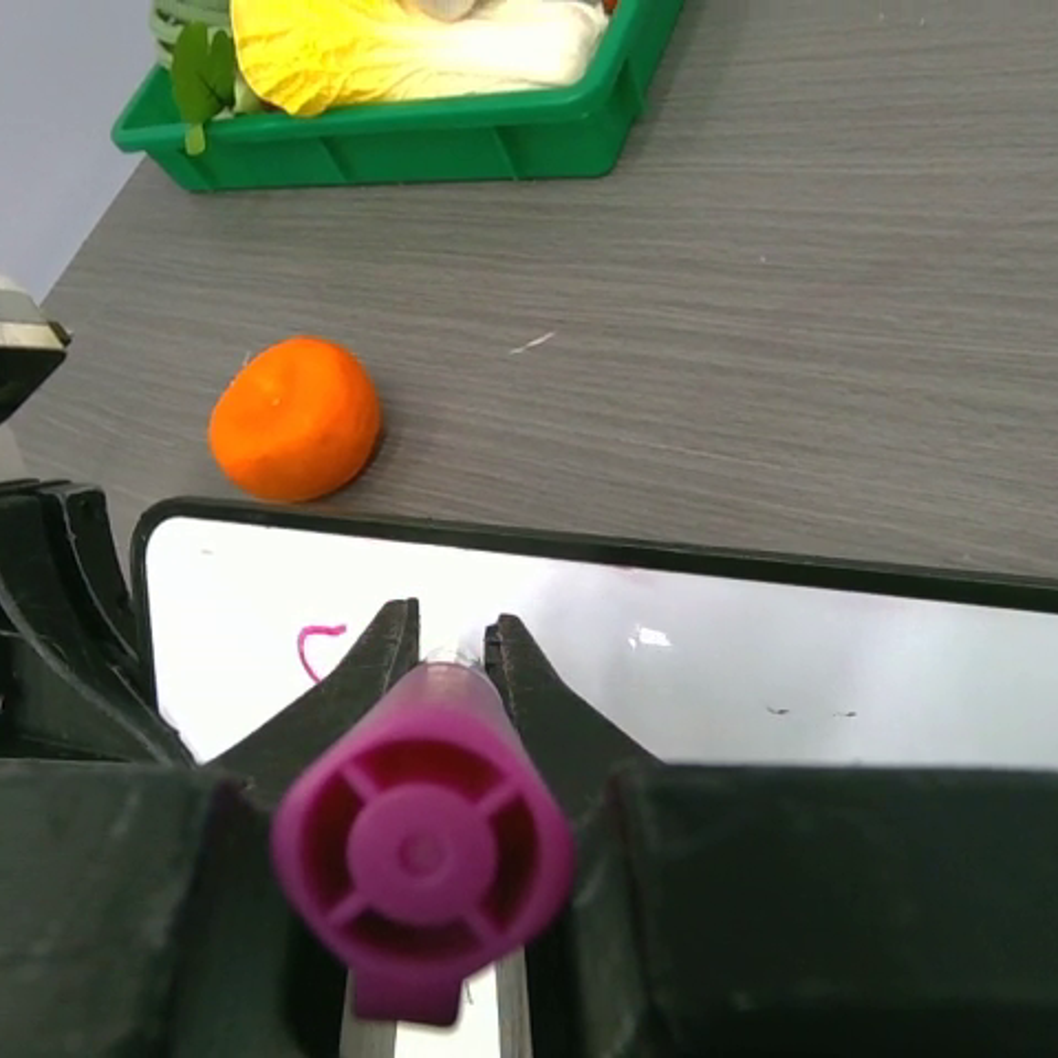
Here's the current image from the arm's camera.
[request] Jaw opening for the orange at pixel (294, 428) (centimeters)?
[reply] about 8 centimeters
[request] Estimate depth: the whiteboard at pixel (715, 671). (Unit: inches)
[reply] about 7 inches
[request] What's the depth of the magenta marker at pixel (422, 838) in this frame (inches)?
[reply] about 2 inches
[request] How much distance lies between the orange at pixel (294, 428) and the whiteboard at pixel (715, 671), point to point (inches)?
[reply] about 10 inches
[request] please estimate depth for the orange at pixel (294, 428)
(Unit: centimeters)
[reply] about 39 centimeters
